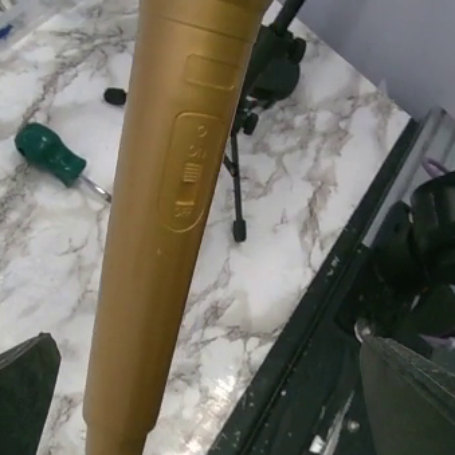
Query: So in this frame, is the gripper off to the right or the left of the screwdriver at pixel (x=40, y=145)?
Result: Right
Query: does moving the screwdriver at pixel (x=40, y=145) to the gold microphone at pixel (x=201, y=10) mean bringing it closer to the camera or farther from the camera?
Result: Closer
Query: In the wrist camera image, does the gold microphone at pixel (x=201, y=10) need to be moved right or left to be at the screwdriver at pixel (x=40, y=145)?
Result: Left
